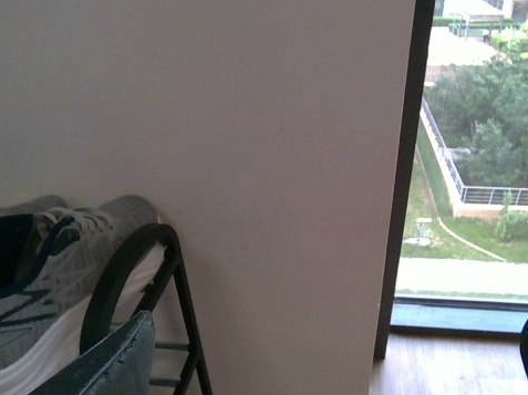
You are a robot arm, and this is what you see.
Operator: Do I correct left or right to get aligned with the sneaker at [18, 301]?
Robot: left
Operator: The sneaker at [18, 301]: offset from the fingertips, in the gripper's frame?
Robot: 21.3 centimetres to the left, 13.3 centimetres down and 17.0 centimetres forward
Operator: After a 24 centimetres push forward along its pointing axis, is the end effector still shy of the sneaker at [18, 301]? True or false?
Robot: false
